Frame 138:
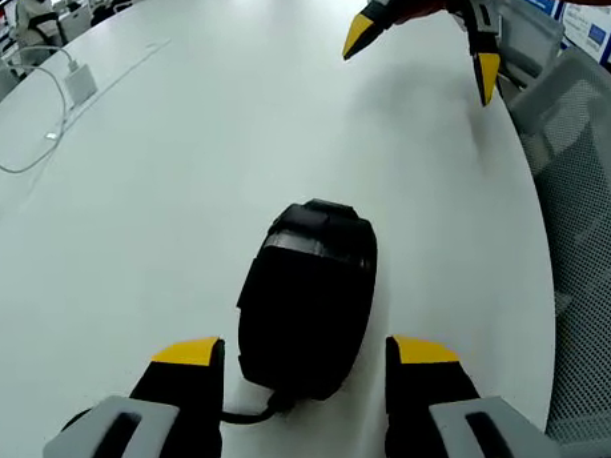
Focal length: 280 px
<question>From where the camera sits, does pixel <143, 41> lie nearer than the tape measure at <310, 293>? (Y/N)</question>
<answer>N.</answer>
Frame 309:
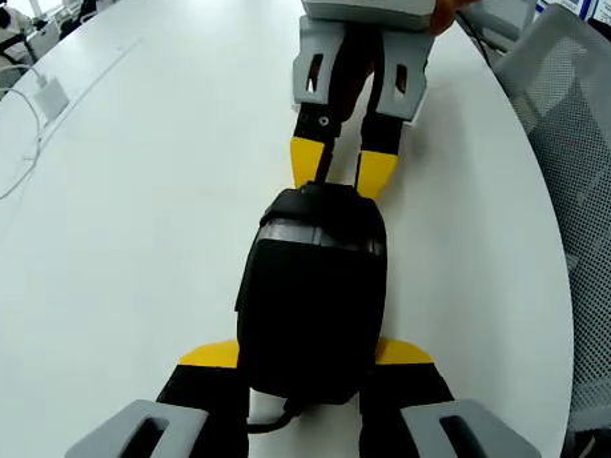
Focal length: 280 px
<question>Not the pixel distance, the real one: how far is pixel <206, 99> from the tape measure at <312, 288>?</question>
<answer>Roughly 249 millimetres.</answer>
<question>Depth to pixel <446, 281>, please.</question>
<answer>Roughly 161 millimetres.</answer>
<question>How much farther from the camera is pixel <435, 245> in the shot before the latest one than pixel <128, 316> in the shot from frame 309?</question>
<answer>40 millimetres.</answer>
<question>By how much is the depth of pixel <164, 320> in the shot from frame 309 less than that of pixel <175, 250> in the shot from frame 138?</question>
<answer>34 millimetres.</answer>
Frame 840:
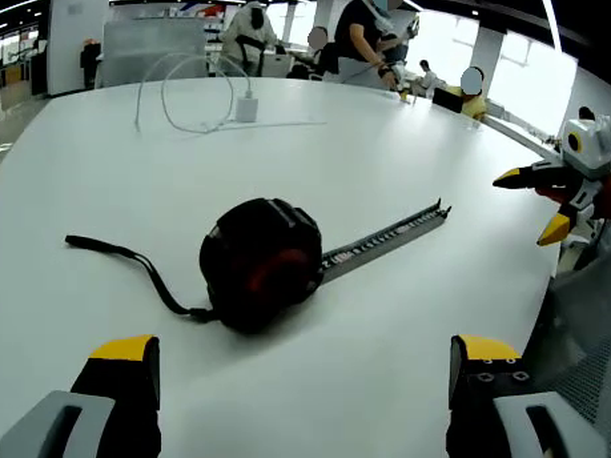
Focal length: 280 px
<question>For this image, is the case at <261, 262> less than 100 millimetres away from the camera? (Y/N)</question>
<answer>N.</answer>
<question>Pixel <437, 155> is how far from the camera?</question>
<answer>Roughly 646 millimetres.</answer>
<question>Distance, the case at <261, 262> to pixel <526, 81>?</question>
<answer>Roughly 5962 millimetres.</answer>
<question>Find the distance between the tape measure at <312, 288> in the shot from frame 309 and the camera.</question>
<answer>Roughly 74 millimetres.</answer>
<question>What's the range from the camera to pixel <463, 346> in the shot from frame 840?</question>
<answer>Roughly 94 millimetres.</answer>
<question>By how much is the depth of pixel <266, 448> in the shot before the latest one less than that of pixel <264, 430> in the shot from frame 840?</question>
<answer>25 millimetres.</answer>
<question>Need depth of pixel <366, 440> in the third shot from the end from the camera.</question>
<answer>Roughly 128 millimetres.</answer>
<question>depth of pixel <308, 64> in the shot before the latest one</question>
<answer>Roughly 153 millimetres.</answer>
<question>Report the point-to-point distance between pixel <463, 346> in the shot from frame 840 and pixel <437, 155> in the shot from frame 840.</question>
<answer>Roughly 659 millimetres.</answer>
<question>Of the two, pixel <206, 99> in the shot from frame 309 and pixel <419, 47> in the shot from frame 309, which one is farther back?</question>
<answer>Pixel <206, 99> in the shot from frame 309.</answer>
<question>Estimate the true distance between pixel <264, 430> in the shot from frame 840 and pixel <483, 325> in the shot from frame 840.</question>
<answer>Roughly 225 millimetres.</answer>
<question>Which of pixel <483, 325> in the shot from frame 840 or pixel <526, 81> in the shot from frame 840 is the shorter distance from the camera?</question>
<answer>Pixel <483, 325> in the shot from frame 840.</answer>
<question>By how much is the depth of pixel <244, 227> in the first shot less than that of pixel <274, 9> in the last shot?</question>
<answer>4977 millimetres.</answer>
